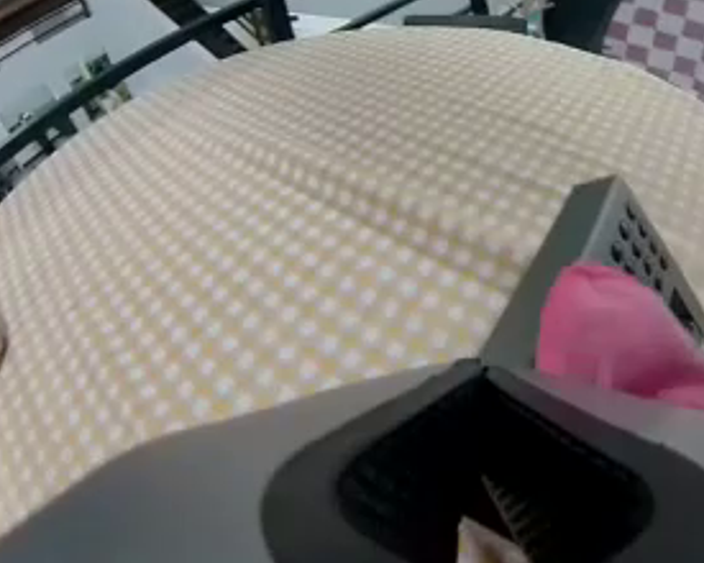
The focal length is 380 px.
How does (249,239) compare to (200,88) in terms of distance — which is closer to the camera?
(249,239)

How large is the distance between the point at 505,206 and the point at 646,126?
0.753 ft

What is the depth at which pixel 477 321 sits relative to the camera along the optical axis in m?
0.255

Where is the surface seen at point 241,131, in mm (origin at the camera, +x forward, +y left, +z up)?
(456, 140, 172)

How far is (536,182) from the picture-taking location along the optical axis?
31.4cm

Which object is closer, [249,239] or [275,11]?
[249,239]

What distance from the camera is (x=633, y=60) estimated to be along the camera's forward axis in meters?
1.037

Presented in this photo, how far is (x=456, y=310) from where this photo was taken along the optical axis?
263 mm

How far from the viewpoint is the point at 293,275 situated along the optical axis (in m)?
0.316

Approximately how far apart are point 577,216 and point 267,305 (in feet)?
0.757

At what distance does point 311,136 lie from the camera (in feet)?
1.388

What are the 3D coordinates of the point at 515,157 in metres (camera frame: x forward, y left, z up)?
(0.338, -0.157, 0.119)

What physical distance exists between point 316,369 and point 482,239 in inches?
6.01

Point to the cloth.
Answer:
(620,328)

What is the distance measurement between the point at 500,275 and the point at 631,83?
1.267ft

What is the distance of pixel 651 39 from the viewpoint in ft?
3.047

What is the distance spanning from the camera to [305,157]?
1.292 feet
